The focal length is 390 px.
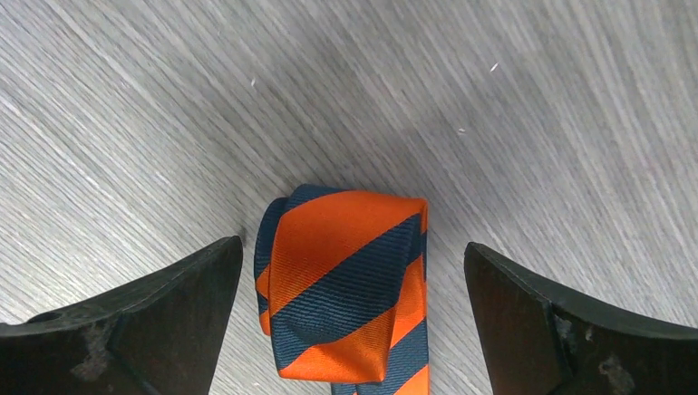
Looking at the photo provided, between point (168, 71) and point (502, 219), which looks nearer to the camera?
point (168, 71)

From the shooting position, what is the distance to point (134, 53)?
0.130 meters

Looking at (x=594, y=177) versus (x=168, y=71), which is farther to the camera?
(x=594, y=177)

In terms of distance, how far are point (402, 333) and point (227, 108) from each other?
115 millimetres

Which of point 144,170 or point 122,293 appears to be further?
point 144,170

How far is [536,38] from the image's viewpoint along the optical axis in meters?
0.138

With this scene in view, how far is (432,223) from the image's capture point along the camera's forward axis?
161 millimetres

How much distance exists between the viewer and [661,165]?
0.160m

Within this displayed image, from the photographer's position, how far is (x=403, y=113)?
14.4 centimetres

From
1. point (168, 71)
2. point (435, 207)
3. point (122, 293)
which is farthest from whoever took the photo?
point (435, 207)

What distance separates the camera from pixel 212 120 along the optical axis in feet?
0.458

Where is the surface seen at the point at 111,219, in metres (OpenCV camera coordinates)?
(-0.090, 0.008, 0.149)

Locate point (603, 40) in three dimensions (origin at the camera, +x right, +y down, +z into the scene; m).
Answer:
(0.093, -0.057, 0.140)

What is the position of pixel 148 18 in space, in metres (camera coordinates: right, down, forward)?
(-0.064, -0.057, 0.127)

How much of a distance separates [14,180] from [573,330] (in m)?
0.179

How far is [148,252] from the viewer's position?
0.510ft

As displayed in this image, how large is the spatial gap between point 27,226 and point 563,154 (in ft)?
0.683

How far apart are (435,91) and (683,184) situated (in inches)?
4.72

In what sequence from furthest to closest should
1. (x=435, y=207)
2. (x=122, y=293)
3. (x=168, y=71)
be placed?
1. (x=435, y=207)
2. (x=168, y=71)
3. (x=122, y=293)

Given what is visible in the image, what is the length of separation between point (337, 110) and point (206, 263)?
68mm

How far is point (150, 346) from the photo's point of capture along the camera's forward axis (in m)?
0.086

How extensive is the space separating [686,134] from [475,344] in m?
0.127

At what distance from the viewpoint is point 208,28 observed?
12.9 centimetres
